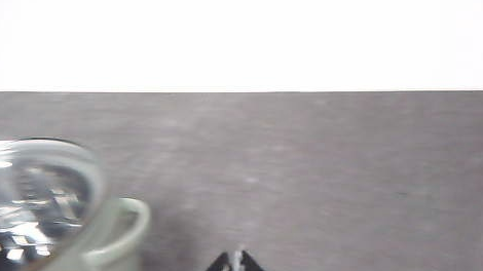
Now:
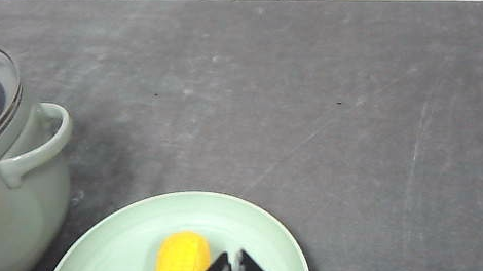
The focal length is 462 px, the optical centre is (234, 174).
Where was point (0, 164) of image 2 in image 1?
[84, 256]
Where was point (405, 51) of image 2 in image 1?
[468, 141]
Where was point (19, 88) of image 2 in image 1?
[106, 187]
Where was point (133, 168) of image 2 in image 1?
[198, 255]
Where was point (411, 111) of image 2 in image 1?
[477, 203]
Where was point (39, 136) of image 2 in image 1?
[118, 227]
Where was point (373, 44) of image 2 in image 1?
[434, 134]
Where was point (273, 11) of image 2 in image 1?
[333, 103]
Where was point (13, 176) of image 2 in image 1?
[95, 267]
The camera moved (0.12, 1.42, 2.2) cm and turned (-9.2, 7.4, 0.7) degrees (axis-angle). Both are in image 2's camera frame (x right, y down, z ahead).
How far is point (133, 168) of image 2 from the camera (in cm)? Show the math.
Same point in image 1: (198, 255)
Lens distortion: small
Corrected for the turn = (198, 255) rotated by (9.2, -7.4, -0.7) degrees = (138, 181)
Disparity in y = 181 - 168 = 13 px
Pixels from centre = 181 - 174 = 7 px
Depth = (focal length · move down - pixels from centre · move ahead) / disparity = (462 · 1.42 - 7 · 2.2) / 13 = (656.04 - 15.4) / 13 = 640.64 / 13 = 49.3 cm
